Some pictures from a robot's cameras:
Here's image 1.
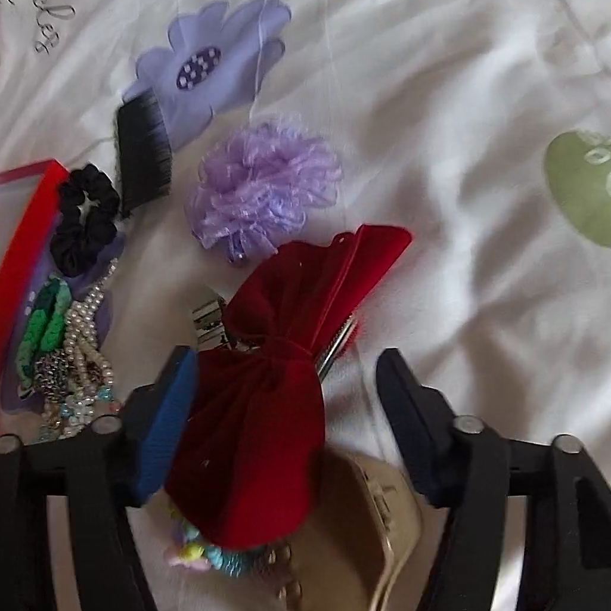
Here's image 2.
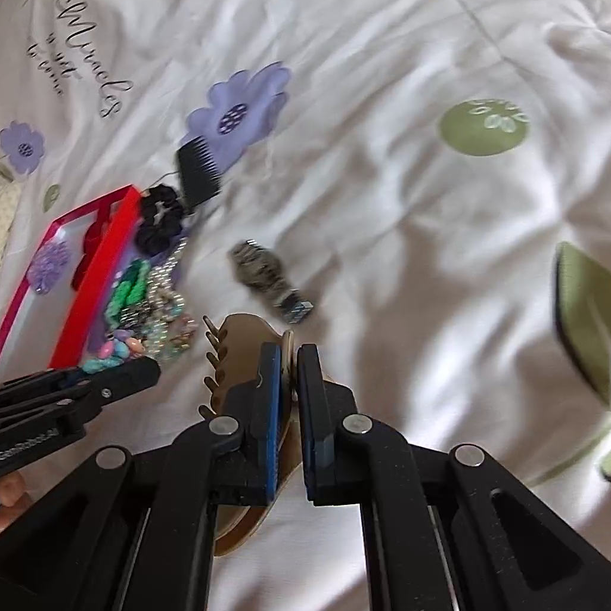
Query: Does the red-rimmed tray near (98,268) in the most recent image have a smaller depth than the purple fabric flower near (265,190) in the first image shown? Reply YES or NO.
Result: NO
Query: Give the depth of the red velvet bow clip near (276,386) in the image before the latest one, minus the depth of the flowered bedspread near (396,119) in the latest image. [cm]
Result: -16.6 centimeters
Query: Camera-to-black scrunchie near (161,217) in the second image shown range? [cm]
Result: 37.7 centimeters
